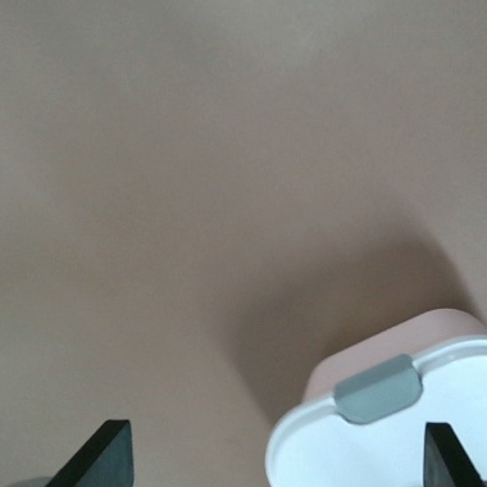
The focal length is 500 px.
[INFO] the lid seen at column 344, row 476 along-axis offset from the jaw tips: 8.4 in
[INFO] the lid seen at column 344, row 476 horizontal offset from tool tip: right by 1.5 in
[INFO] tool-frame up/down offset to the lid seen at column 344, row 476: down by 5.0 in
